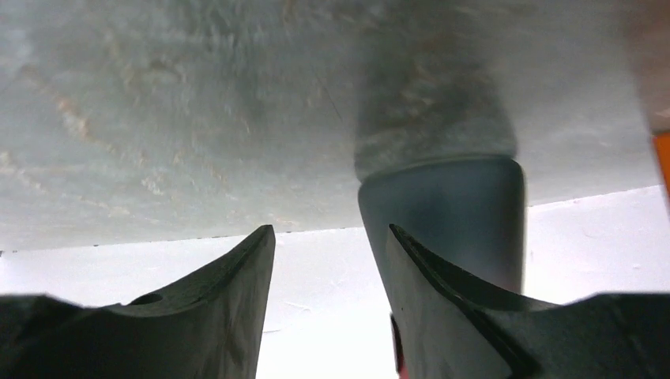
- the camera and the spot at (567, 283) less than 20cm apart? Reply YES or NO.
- NO
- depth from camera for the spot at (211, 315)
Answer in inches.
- Estimated at 2.8in.
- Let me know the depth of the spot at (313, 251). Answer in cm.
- The depth is 63.7cm.
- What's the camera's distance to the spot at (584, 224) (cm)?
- Close to 48.0cm.
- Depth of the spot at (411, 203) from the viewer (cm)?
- About 16.2cm.
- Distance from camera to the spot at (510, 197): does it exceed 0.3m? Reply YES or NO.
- NO
